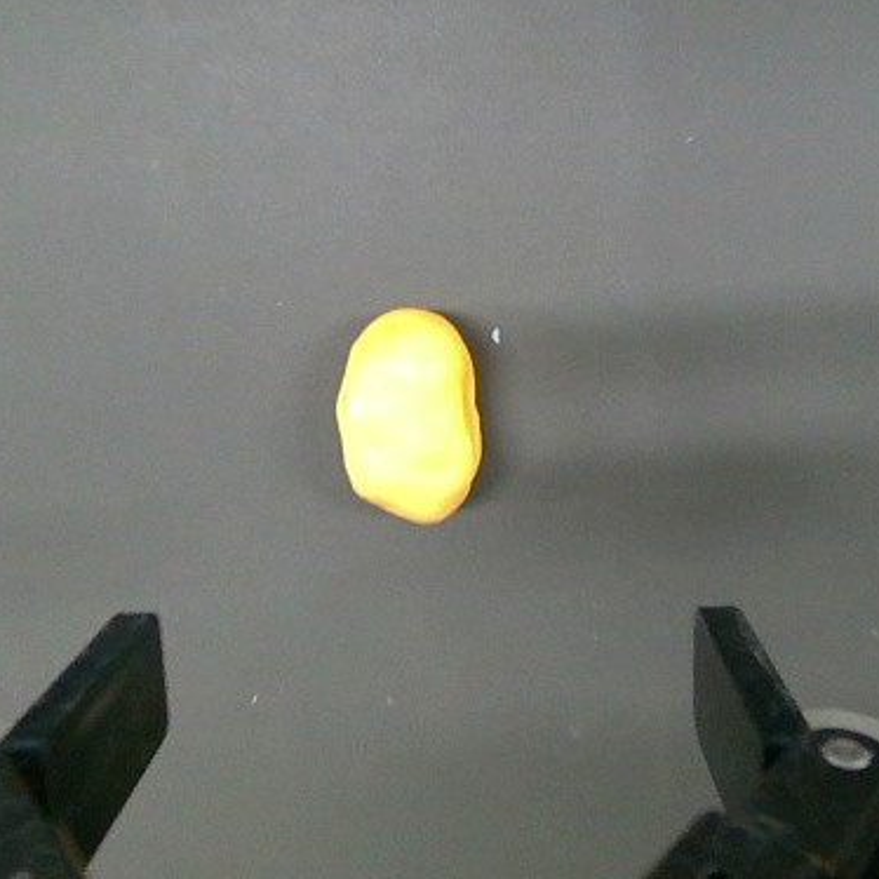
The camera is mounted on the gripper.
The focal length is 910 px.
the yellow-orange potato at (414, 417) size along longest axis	91 mm
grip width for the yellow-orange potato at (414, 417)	60 mm
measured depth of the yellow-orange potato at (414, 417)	374 mm
